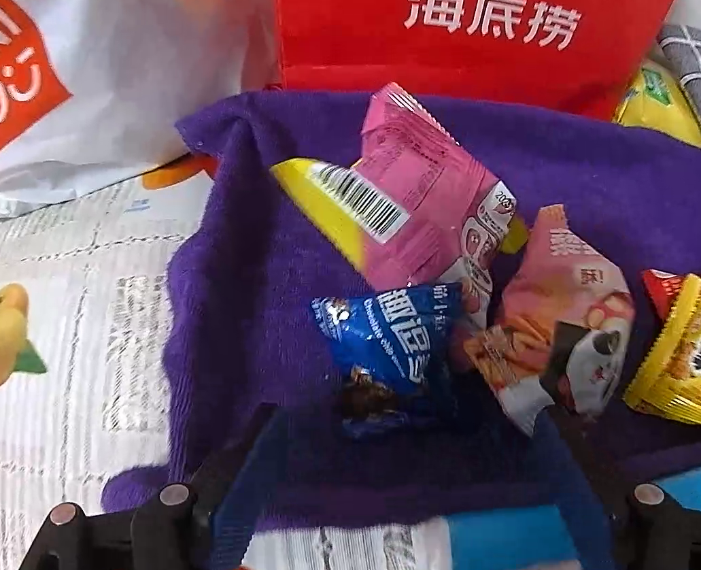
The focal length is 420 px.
Question: Please compare the spot at pixel (349, 157) and the spot at pixel (229, 549) and say which is nearer to the camera.
Answer: The spot at pixel (229, 549)

Question: Distance from the spot at pixel (612, 35) to the spot at pixel (691, 166)?
Answer: About 0.116 m

Question: The spot at pixel (398, 366): less than 0.06 m from camera? Return a boolean.
Answer: False

Question: Next: depth of the spot at pixel (612, 35) minus depth of the spot at pixel (549, 401).
Answer: About 0.054 m

